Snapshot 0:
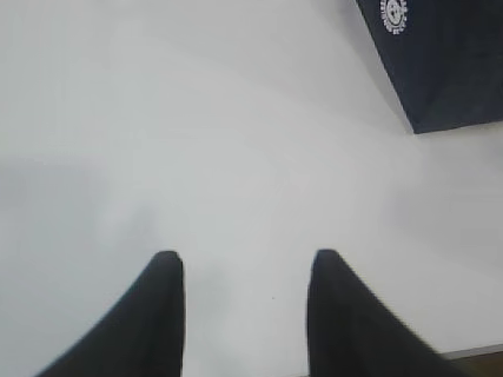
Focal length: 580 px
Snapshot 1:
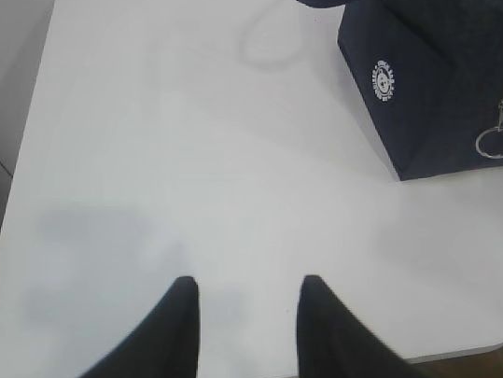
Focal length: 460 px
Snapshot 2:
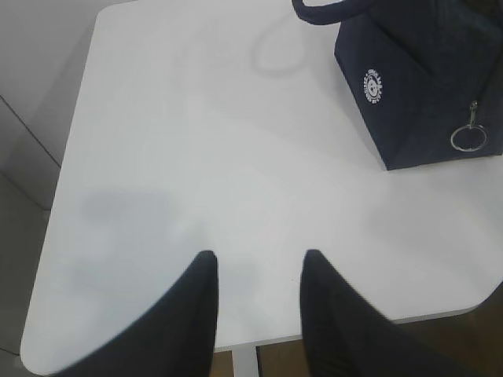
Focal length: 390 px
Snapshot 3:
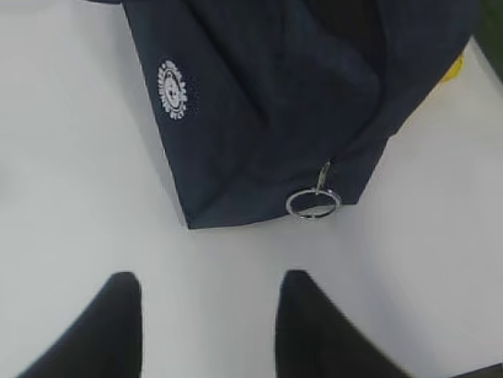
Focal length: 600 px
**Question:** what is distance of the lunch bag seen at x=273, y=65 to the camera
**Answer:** 23.7 centimeters

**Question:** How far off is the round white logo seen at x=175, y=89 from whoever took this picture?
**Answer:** 31.4 centimeters

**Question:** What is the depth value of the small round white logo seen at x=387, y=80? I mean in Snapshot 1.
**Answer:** 36.6 centimeters

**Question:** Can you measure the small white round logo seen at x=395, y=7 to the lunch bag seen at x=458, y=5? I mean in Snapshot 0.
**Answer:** 6.2 centimeters

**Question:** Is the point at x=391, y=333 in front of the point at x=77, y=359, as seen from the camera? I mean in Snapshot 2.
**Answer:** Yes

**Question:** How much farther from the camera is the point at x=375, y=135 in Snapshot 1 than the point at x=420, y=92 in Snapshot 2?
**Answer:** 11.2 centimeters

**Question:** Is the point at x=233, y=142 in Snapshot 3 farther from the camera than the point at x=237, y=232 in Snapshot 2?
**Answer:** No

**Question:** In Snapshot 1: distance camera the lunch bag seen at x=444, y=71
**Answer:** 30.5 centimeters

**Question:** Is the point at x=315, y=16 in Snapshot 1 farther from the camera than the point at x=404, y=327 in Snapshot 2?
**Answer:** Yes

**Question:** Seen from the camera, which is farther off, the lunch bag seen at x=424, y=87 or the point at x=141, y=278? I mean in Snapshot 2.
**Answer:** The point at x=141, y=278

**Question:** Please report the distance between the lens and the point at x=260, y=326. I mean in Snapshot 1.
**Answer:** 33.4 centimeters

